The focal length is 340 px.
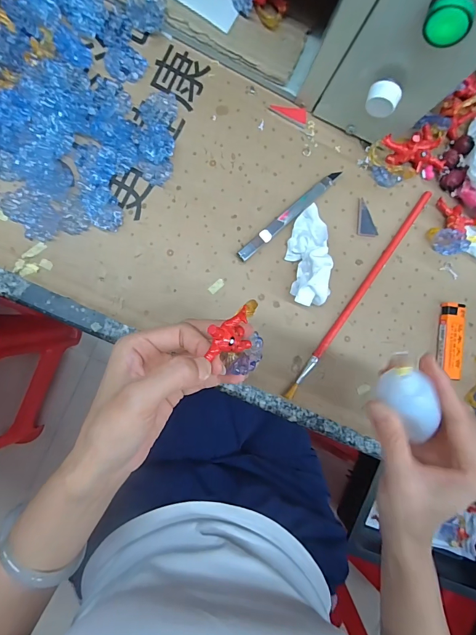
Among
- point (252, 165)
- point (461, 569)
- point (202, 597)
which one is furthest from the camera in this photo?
point (461, 569)

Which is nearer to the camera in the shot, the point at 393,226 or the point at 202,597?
the point at 202,597

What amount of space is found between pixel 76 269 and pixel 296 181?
0.24 meters

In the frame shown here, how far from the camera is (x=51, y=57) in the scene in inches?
12.44

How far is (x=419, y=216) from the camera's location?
0.38 metres

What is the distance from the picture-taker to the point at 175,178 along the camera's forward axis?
0.34 meters

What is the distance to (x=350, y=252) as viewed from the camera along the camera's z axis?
1.211 ft

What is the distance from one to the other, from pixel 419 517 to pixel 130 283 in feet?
0.99

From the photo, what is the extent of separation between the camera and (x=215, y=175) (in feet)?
1.15

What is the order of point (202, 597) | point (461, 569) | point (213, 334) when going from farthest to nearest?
point (461, 569), point (202, 597), point (213, 334)

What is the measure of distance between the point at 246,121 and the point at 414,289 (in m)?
0.25

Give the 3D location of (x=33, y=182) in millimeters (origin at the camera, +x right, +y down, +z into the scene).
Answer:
(-184, -121, 308)

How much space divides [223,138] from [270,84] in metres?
0.07

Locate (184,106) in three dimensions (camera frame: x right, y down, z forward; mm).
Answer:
(-53, -207, 346)

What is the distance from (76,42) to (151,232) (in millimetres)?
184

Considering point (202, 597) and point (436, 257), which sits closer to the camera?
point (202, 597)

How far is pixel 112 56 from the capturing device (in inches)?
13.16

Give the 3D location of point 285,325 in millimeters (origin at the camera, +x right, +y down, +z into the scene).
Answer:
(48, 9, 354)

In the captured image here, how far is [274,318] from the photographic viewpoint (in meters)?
0.35

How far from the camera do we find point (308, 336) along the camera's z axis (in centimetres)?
35.6

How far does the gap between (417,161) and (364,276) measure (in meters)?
0.13

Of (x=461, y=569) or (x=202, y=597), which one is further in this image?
(x=461, y=569)

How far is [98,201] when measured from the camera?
31.7 centimetres
